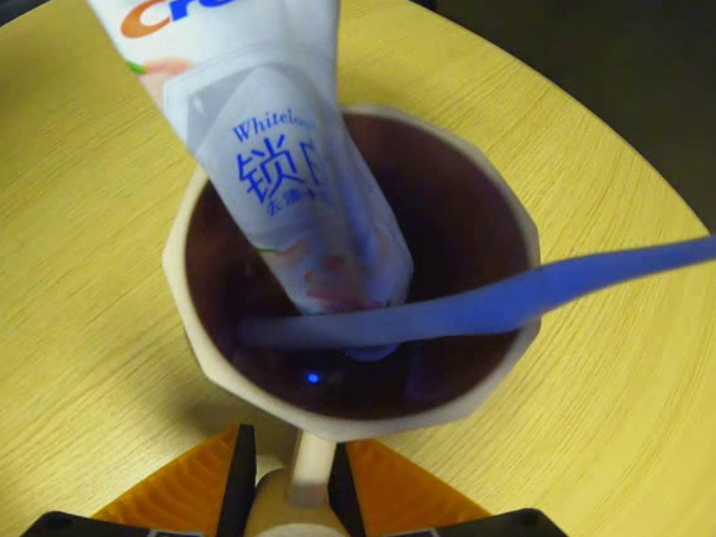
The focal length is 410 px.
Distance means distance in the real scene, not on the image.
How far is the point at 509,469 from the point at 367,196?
0.166m

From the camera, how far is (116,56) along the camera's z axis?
0.734 feet

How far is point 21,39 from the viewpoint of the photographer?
0.753ft

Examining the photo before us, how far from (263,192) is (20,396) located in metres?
0.178

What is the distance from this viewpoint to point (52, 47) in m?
0.224

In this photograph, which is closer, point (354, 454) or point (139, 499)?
point (139, 499)

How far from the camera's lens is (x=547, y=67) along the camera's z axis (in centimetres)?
25.9

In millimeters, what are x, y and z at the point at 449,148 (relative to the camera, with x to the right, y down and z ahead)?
(22, -31, 86)

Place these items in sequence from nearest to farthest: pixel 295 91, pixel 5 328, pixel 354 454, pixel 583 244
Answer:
pixel 295 91
pixel 354 454
pixel 5 328
pixel 583 244

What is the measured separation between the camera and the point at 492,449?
0.163 meters

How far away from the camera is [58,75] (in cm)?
21.2

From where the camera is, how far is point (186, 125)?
0.059 metres

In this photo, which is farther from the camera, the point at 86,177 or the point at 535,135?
the point at 535,135

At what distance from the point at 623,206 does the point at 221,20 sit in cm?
28.2

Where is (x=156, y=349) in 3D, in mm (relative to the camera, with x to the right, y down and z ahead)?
(-87, 42, 157)

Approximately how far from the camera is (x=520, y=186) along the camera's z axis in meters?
0.224

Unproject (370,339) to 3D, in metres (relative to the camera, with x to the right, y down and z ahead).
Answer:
(0.003, 0.017, 0.085)

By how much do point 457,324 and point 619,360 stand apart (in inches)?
7.33

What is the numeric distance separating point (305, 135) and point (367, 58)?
0.236 metres

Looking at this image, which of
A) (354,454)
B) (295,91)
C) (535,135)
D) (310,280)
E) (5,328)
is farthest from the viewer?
(535,135)

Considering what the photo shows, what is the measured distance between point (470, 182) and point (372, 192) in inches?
0.97

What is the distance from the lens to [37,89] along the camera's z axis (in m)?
0.205
